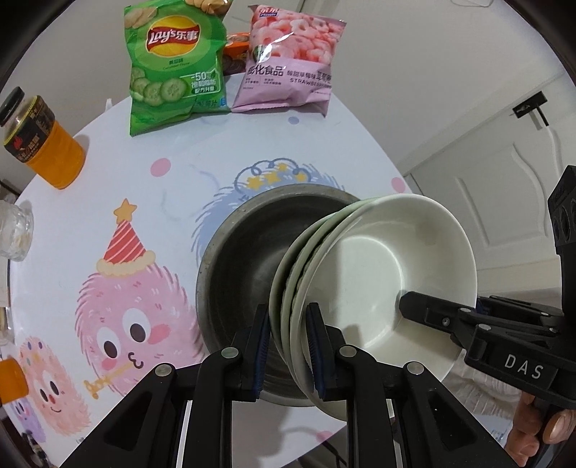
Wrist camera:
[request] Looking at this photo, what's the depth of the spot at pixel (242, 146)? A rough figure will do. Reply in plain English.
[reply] Seen from the camera, the spot at pixel (242, 146) lies at a depth of 23 centimeters.
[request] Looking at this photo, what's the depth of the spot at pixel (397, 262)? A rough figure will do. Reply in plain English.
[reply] Seen from the camera, the spot at pixel (397, 262) lies at a depth of 14 centimeters.
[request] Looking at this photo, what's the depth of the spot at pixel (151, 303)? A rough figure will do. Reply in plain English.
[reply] Seen from the camera, the spot at pixel (151, 303) lies at a depth of 18 centimeters.
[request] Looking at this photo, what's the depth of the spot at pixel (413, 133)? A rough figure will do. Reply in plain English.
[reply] Seen from the camera, the spot at pixel (413, 133) lies at a depth of 79 centimeters.
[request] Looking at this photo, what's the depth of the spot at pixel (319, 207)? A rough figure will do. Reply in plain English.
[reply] Seen from the camera, the spot at pixel (319, 207) lies at a depth of 19 centimeters.
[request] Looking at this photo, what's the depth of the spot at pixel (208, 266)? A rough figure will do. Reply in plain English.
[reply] Seen from the camera, the spot at pixel (208, 266) lies at a depth of 15 centimeters.
